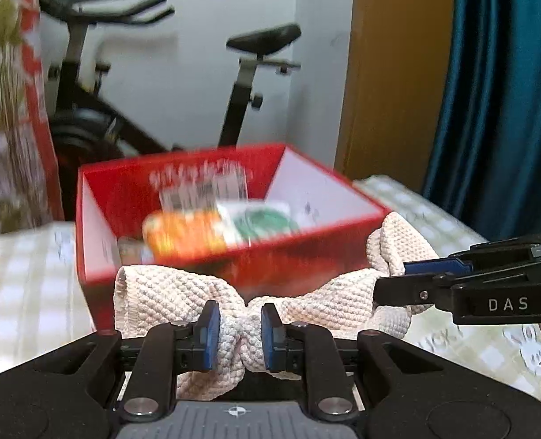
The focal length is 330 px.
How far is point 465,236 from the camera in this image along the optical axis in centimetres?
55.1

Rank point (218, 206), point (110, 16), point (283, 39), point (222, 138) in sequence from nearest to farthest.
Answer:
point (218, 206)
point (110, 16)
point (283, 39)
point (222, 138)

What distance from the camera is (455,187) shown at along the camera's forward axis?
92.9cm

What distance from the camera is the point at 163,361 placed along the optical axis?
74 mm

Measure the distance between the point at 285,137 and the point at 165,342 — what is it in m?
1.412

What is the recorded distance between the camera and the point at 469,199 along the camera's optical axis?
0.876m

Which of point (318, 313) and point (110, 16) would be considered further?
point (110, 16)

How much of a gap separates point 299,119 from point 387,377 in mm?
1283

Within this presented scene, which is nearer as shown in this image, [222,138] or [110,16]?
[110,16]

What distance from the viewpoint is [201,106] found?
4.217ft

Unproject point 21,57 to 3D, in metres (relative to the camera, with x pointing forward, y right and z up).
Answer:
(0.597, -0.632, 0.438)

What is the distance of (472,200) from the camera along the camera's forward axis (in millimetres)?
865

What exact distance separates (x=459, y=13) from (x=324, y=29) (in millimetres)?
466

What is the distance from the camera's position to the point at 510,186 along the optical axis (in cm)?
68.5

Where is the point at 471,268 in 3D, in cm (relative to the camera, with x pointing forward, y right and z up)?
(19.5, 13.9, -3.2)

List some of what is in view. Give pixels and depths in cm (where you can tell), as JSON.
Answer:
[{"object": "teal curtain", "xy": [509, 79]}, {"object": "wooden door", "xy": [390, 57], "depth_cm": 74.4}, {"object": "red box", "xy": [103, 251]}]

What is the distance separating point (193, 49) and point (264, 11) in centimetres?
33.3

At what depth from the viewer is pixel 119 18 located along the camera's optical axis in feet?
2.143
